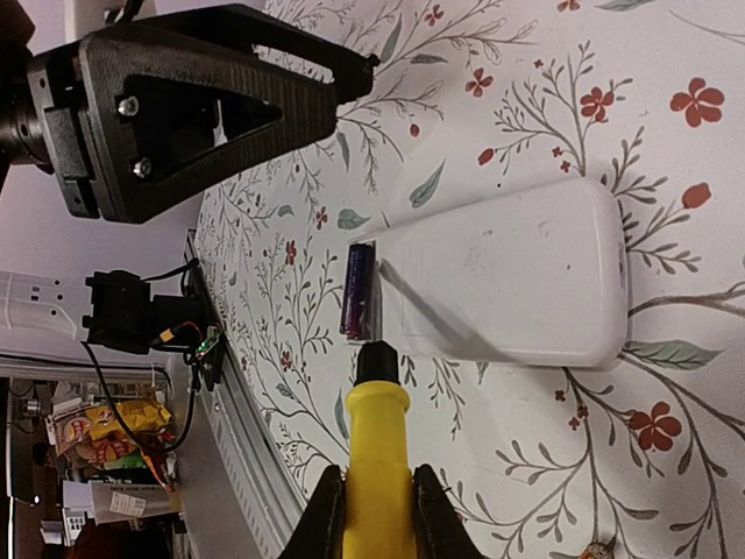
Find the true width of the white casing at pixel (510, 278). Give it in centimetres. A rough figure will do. I'd put it at 5 cm.
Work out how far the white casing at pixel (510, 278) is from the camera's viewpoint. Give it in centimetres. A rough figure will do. Maybe 12 cm.
